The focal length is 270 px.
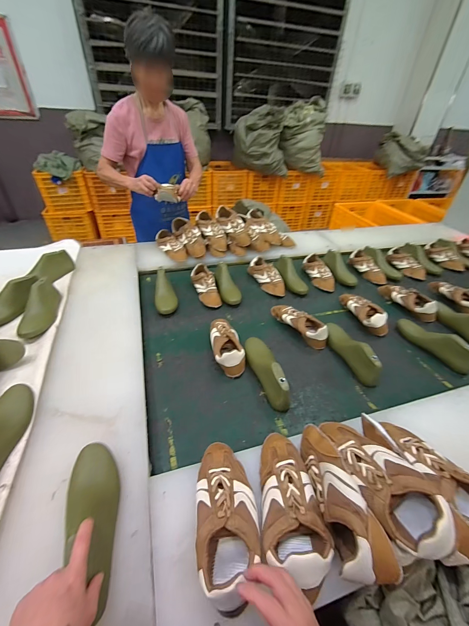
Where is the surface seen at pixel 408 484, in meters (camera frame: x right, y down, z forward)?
(0.268, 0.265, 0.412)

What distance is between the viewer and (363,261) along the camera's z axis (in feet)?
4.17

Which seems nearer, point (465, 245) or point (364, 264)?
point (364, 264)

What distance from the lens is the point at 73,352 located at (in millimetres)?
733

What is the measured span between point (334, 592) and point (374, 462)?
19.5cm

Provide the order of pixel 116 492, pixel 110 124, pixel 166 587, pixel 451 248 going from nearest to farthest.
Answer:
pixel 166 587 < pixel 116 492 < pixel 110 124 < pixel 451 248

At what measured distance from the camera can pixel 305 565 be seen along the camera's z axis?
370mm

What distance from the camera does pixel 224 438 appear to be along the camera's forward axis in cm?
62.1

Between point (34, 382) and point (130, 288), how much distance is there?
1.516 feet

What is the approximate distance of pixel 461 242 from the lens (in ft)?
5.08

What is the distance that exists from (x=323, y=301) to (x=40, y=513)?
3.299 ft

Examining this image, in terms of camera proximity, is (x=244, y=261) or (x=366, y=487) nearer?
(x=366, y=487)

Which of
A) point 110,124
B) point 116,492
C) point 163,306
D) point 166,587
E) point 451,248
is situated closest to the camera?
point 166,587

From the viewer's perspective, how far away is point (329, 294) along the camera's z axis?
3.659ft

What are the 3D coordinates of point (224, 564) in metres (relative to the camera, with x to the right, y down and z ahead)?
(-0.016, 0.388, 0.413)

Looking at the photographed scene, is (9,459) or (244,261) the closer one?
(9,459)

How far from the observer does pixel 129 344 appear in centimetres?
77.6

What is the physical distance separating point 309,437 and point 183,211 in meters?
1.37

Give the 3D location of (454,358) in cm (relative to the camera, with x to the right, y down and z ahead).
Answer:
(68.2, 13.9, 82.8)

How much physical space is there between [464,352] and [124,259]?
1.27 m

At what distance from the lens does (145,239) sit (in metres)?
1.52

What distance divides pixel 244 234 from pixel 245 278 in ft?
0.76

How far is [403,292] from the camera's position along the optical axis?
1.06 metres
